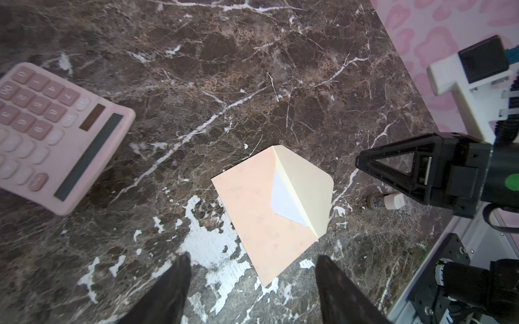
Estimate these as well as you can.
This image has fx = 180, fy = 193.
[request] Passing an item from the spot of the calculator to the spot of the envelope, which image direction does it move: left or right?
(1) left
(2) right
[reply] (2) right
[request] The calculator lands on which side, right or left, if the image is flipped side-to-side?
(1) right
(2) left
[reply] (1) right
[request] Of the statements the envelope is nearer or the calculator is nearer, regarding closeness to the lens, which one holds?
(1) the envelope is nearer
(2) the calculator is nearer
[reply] (2) the calculator is nearer
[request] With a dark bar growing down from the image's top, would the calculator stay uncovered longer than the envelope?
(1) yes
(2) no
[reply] (2) no
